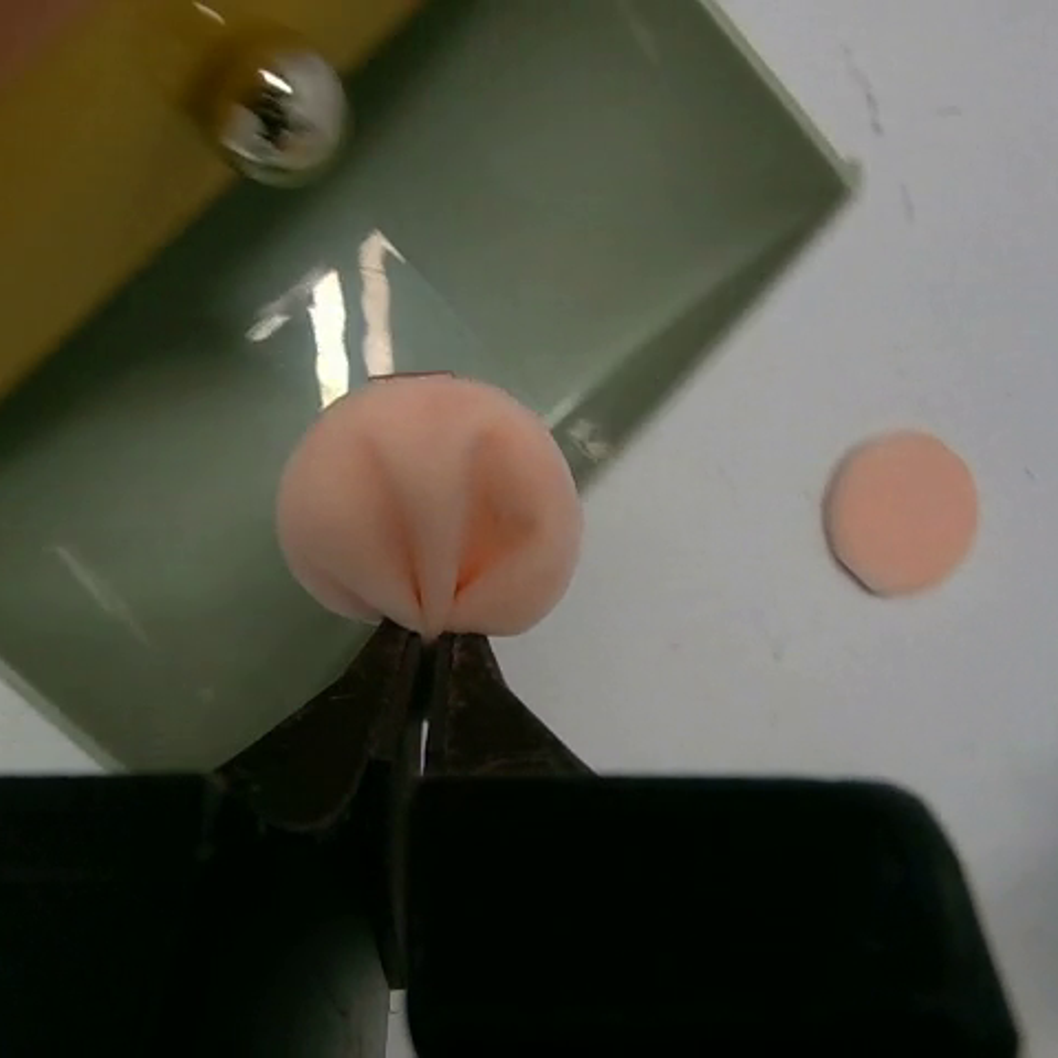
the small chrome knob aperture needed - 2 cm
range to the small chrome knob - 13 cm
